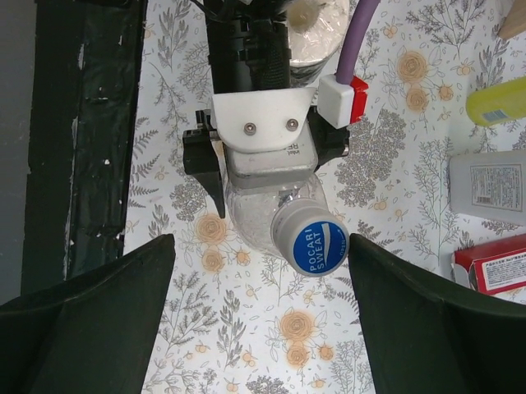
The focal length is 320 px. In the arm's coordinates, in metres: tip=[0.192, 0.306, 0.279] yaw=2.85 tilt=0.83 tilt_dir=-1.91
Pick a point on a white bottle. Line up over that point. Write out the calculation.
White bottle: at (486, 180)
Where the gripper would land: (258, 234)
Error right in the image ≈ 0.257 m
Error up in the image ≈ 0.031 m
Image right, in the arm's axes = (cos(yaw), sin(yaw)) = (cos(2.85), sin(2.85)) = (-0.958, 0.287)
Image up, in the arm's axes = (-sin(yaw), cos(yaw)) = (-0.287, -0.958)
Move = error right · image right + error up · image up = 0.257 · (-0.958, 0.287) + 0.031 · (-0.287, -0.958) = (-0.255, 0.044) m
New position = tip + move = (0.192, 0.306) + (-0.255, 0.044) = (-0.063, 0.350) m
Length of the move = √((-0.255)² + 0.044²) = 0.259 m
Already lined up (within 0.02 m)? 0.259 ≥ 0.02, so no
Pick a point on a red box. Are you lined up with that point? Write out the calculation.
Red box: at (494, 266)
Where the gripper would land: (258, 234)
Error right in the image ≈ 0.295 m
Error up in the image ≈ -0.072 m
Image right, in the arm's axes = (cos(yaw), sin(yaw)) = (cos(2.85), sin(2.85)) = (-0.958, 0.287)
Image up, in the arm's axes = (-sin(yaw), cos(yaw)) = (-0.287, -0.958)
Move = error right · image right + error up · image up = 0.295 · (-0.958, 0.287) + (-0.072) · (-0.287, -0.958) = (-0.262, 0.154) m
New position = tip + move = (0.192, 0.306) + (-0.262, 0.154) = (-0.070, 0.460) m
Length of the move = √((-0.262)² + 0.154²) = 0.304 m
Lined up (within 0.02 m)? 0.304 ≥ 0.02, so no
